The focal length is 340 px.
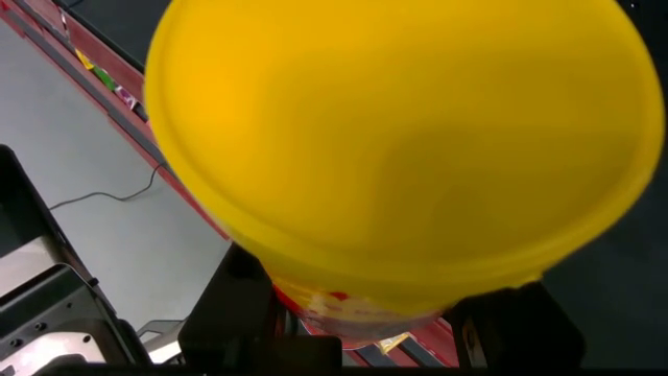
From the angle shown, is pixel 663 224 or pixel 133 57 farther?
pixel 133 57

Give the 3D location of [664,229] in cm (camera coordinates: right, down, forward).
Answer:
(27.3, 3.3, 27.9)

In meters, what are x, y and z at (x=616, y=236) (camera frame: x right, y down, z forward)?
(0.233, 0.039, 0.278)

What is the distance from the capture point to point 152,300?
1.22 metres

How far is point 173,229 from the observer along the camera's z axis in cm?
131.5

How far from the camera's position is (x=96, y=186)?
142.9 cm

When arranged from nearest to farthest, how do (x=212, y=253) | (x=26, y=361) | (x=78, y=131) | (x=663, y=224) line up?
(x=663, y=224) < (x=26, y=361) < (x=212, y=253) < (x=78, y=131)

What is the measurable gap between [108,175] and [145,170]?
0.555 feet

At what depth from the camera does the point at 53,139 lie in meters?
1.54

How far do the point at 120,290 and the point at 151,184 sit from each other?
0.42m

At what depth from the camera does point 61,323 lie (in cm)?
39.7

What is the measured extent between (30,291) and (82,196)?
123.2cm

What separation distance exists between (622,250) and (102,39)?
2.017ft

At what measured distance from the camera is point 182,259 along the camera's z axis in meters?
1.27

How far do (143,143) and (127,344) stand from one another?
1220mm

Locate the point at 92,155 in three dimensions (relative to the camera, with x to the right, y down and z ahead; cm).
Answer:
(-104.8, -14.8, 149.0)

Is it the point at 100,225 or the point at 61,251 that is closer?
the point at 61,251

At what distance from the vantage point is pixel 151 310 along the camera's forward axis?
1208mm

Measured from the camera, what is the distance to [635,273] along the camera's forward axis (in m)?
0.26

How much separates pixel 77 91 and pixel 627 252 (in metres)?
2.07

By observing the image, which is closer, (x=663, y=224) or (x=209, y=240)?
(x=663, y=224)

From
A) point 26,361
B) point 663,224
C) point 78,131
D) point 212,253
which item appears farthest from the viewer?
point 78,131

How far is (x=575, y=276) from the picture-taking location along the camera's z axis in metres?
0.26
